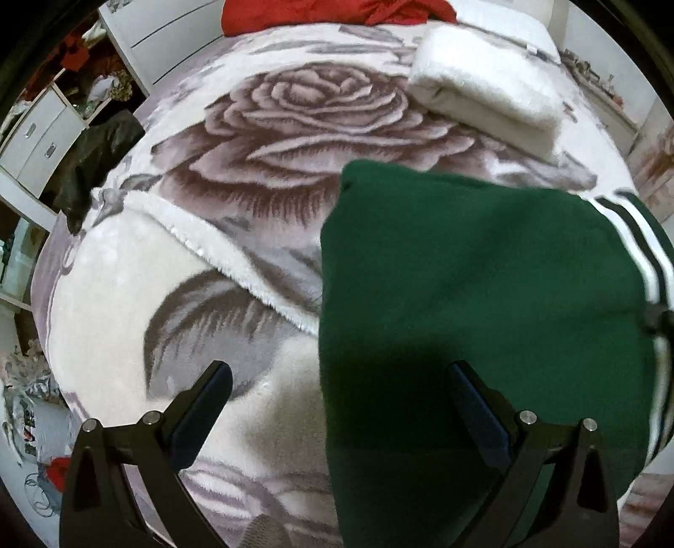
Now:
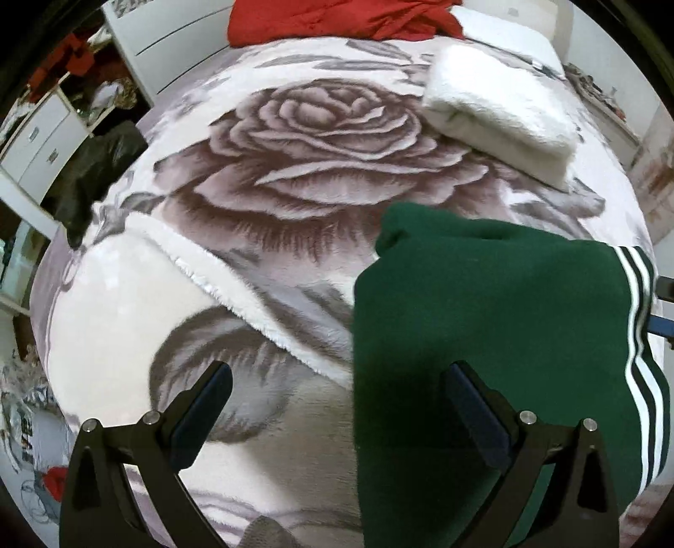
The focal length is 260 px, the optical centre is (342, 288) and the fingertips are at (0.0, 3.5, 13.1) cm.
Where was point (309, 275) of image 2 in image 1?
[297, 237]
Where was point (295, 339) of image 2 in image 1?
[279, 296]
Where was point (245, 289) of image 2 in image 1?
[235, 251]
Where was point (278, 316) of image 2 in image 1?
[264, 275]
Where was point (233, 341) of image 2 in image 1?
[223, 302]
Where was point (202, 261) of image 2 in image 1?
[195, 228]
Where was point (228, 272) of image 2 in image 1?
[220, 237]
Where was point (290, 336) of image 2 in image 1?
[275, 293]
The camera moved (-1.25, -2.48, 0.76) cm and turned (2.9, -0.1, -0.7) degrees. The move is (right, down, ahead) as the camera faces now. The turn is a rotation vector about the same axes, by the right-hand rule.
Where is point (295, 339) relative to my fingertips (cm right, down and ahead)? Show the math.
Same point in image 1: (279, 296)
Lens distortion: small
With the camera's turn undone = (279, 296) rotated by (-2.9, 0.1, 0.7) degrees = (279, 308)
Shift in y = 308 - 339 = -31 px
Pixels from centre = 308 - 288 = 20 px
Depth = (focal length * move down - pixels from centre * move ahead) / shift = (260 * (-2.48) - 20 * 0.76) / (-31) = (-644.8 - 15.2) / (-31) = -660 / (-31) = 21.3 cm
Right of the camera: about -4.0 cm
Down from the camera: about 4.4 cm
From the fingertips = (right, down, depth) - fingertips = (-4.0, 4.4, 21.3) - (0.0, 3.5, 13.1) = (-4.0, 0.9, 8.2) cm
Would the fingertips close on that exact spot? no
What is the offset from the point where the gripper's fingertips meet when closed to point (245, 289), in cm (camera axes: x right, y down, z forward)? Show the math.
Same point in image 1: (235, 251)
Lens distortion: too large to triangulate
Estimated depth: about 21.3 cm
Right of the camera: about -8.4 cm
Down from the camera: about 0.2 cm
From the fingertips = (right, down, depth) - fingertips = (-8.4, 0.2, 21.3) - (0.0, 3.5, 13.1) = (-8.4, -3.3, 8.2) cm
Would the fingertips close on that exact spot? no
